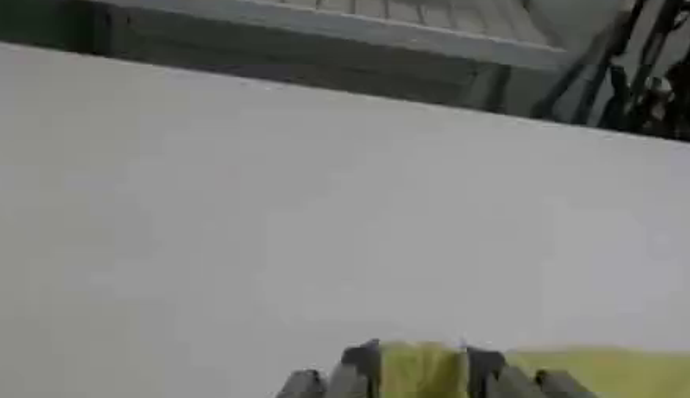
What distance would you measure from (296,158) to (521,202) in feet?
0.514

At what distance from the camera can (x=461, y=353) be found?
0.231 metres

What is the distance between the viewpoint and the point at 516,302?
0.266 m

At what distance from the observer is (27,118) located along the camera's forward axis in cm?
35.9

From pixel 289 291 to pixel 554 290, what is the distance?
0.145 metres

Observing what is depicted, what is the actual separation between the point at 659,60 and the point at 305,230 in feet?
3.142

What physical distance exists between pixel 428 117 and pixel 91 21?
1.017 metres

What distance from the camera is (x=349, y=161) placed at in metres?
0.364

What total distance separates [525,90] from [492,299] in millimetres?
1188

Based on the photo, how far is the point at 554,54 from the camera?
85.4cm

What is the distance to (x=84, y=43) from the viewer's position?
3.907ft

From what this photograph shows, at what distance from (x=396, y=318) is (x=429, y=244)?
64 mm

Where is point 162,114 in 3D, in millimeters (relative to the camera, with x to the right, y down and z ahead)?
(-128, -60, 386)

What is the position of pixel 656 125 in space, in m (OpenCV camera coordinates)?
(0.614, -0.147, 0.979)

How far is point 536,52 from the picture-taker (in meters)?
0.856

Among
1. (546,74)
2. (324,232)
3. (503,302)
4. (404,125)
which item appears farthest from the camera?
(546,74)

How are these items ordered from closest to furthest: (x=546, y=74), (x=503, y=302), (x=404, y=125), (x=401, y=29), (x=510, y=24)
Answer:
(x=503, y=302) < (x=404, y=125) < (x=401, y=29) < (x=510, y=24) < (x=546, y=74)

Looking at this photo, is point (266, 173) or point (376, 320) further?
point (266, 173)

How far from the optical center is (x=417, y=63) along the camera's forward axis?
122.9cm

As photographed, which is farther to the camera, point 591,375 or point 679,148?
point 679,148

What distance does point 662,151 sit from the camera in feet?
1.470

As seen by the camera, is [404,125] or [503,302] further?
[404,125]

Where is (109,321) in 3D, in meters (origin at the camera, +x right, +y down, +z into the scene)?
(-0.101, 0.053, 0.229)
